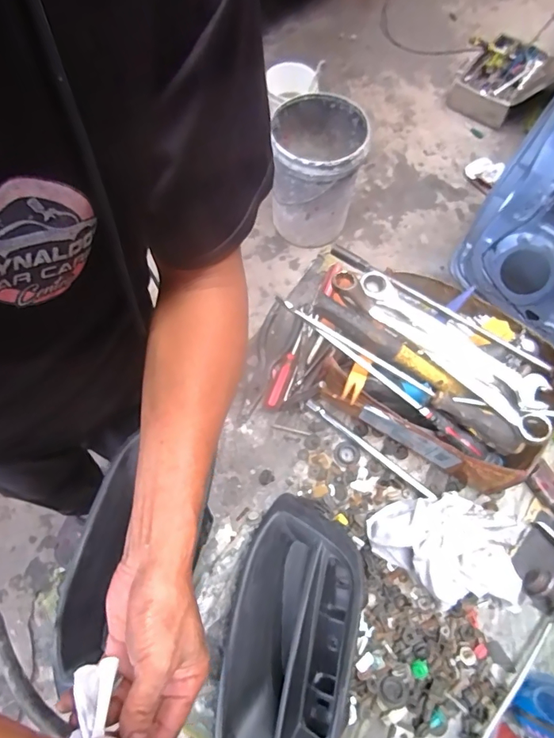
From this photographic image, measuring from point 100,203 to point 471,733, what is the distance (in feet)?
1.92

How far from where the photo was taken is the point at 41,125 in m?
0.21

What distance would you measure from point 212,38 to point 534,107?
2.01m

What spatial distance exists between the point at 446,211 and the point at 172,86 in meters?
1.70

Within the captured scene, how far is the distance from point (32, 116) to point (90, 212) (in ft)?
0.18

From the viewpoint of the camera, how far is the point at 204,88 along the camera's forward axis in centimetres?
25.4

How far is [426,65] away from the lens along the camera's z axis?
201.5 centimetres

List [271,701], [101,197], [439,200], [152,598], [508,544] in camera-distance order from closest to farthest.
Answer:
1. [101,197]
2. [152,598]
3. [271,701]
4. [508,544]
5. [439,200]

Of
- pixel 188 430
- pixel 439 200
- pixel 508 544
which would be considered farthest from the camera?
pixel 439 200

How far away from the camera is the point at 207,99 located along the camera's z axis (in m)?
0.26

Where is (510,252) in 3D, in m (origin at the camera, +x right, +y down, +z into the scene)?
(0.668, -0.323, 1.340)

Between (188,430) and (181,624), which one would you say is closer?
(181,624)

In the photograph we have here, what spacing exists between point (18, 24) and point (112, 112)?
0.155 ft

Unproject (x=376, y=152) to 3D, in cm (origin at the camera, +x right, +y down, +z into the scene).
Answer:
(39.3, -84.4, 188.6)

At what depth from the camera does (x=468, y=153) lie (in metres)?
1.81

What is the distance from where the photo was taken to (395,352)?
1.705ft

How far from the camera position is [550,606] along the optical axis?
48.7 centimetres

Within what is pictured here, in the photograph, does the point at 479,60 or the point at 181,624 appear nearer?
the point at 181,624

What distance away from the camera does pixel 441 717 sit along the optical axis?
0.44 metres

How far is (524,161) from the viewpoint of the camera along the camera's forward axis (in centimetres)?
131.4

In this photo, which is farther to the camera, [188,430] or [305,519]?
[305,519]

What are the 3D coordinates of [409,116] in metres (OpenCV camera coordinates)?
(0.527, -0.998, 1.921)

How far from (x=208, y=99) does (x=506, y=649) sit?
23.02 inches
